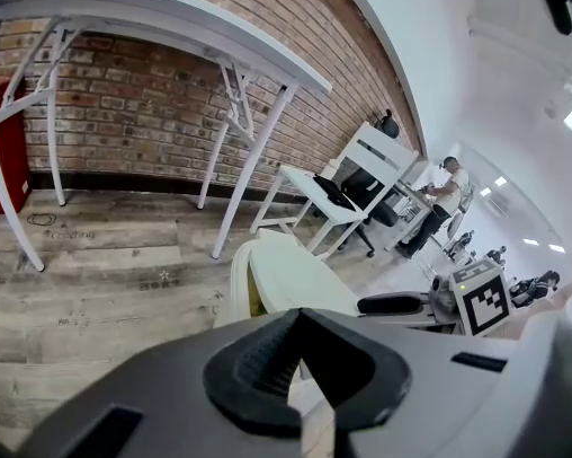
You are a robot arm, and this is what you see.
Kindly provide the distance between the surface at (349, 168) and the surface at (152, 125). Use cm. Approximately 162.5 centimeters.
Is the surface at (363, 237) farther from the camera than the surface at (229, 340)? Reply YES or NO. YES.
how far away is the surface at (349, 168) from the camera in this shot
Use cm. Approximately 160.2 centimeters.
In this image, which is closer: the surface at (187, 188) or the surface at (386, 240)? The surface at (187, 188).
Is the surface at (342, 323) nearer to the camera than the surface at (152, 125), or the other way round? The surface at (342, 323).
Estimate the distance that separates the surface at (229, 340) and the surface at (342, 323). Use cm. Approximately 5.7 centimeters.
